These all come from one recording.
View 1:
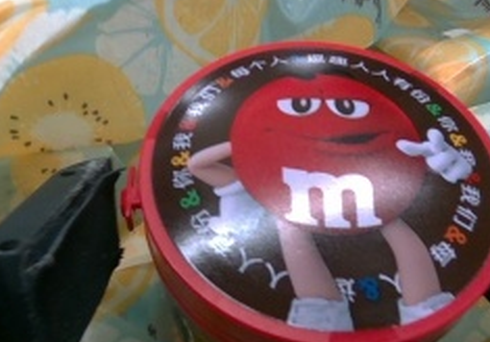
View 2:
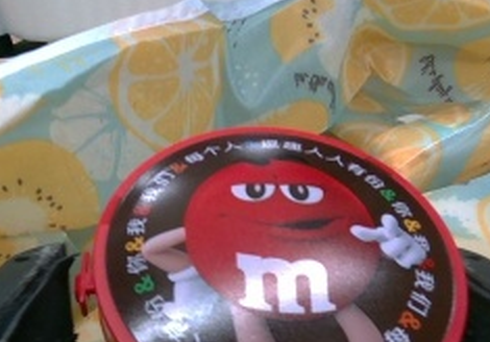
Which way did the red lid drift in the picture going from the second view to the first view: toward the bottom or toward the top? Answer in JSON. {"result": "toward the top"}
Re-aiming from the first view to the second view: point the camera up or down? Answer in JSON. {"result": "up"}
